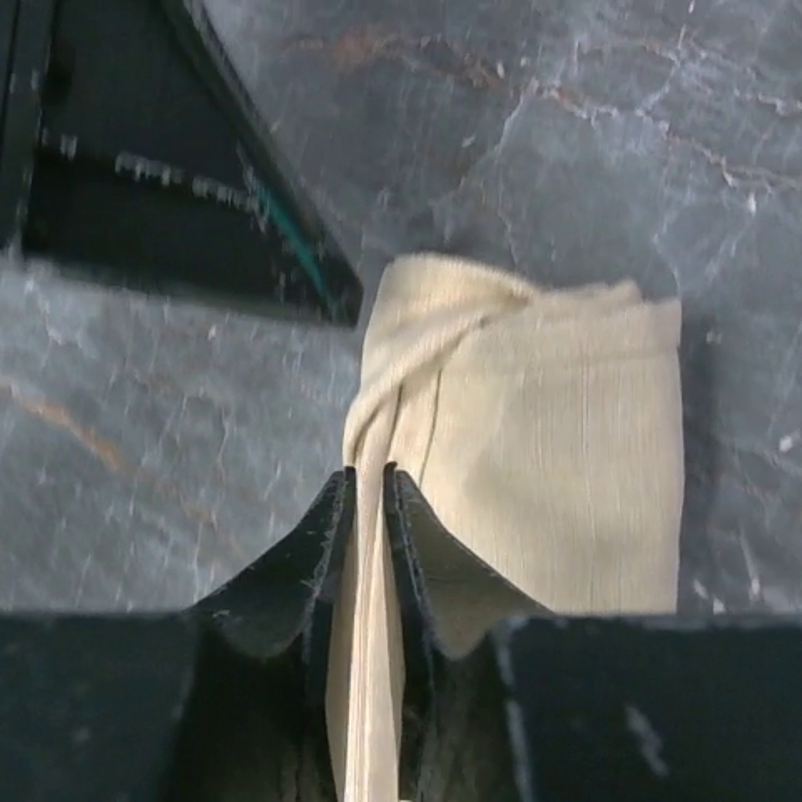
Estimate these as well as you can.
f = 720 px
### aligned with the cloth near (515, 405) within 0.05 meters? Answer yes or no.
Yes

